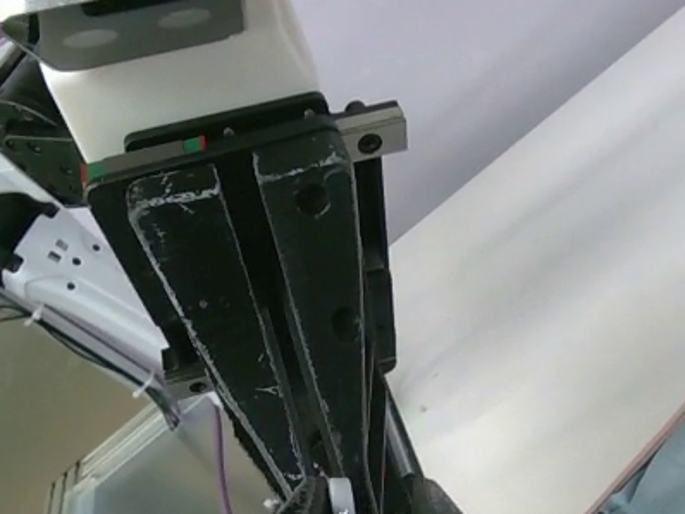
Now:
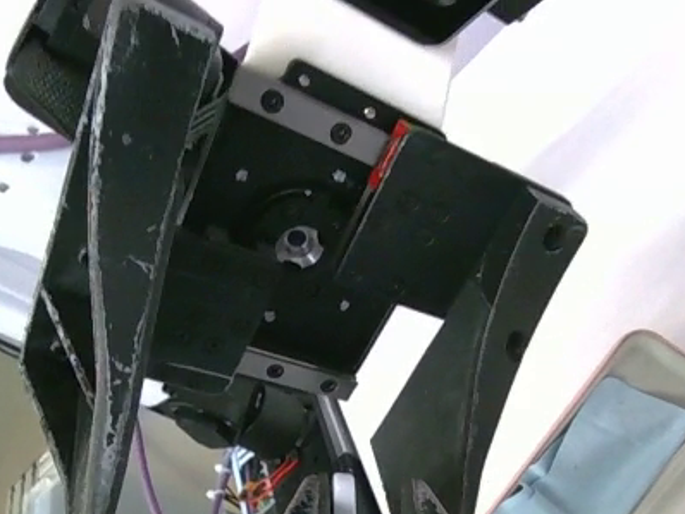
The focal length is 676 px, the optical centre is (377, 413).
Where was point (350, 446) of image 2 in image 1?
[414, 467]
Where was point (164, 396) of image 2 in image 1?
hidden
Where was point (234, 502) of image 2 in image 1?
hidden
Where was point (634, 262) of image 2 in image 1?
out of view
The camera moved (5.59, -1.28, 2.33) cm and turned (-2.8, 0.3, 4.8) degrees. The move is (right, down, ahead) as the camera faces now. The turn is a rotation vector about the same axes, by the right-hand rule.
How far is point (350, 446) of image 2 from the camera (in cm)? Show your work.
In image 1: (414, 467)
Lens distortion: small
Without the rotation = (414, 467) rotated by (2.8, -0.3, -4.8) degrees = (413, 431)
Disparity in x = 413 - 350 = 63 px
Pixels from centre = 413 - 377 = 36 px
Depth = (focal length * move right - pixels from centre * move ahead) / disparity = (676 * 5.59 - 36 * 2.33) / 63 = (3778.84 - 83.88) / 63 = 3694.96 / 63 = 58.7 cm
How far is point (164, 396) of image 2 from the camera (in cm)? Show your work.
In image 1: hidden, so can't triangulate
Estimated depth ~ 49.2 cm
